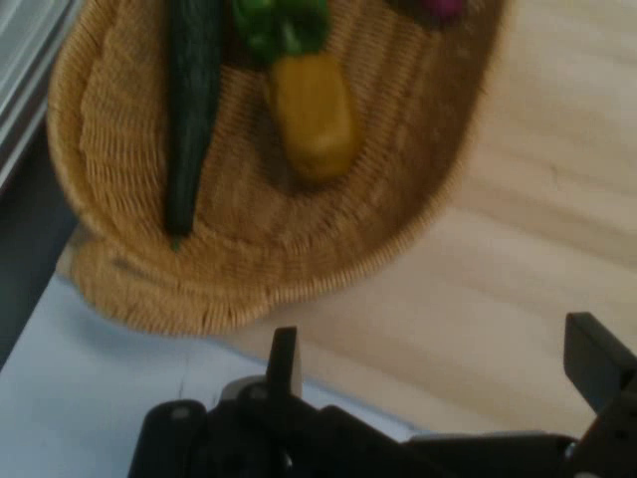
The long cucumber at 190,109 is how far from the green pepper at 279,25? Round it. Roughly 8 cm in a straight line.
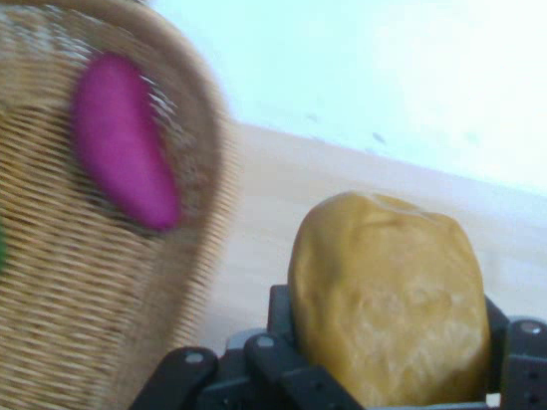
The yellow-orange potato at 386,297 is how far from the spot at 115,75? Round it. Roughly 25 cm in a straight line.
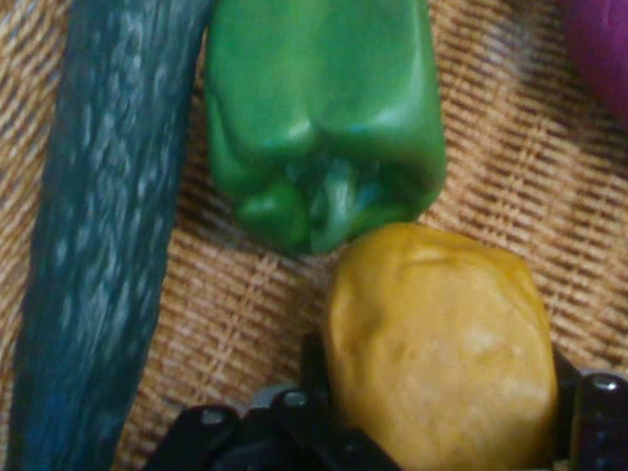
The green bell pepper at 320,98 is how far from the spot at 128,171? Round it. Roughly 5 cm in a straight line.
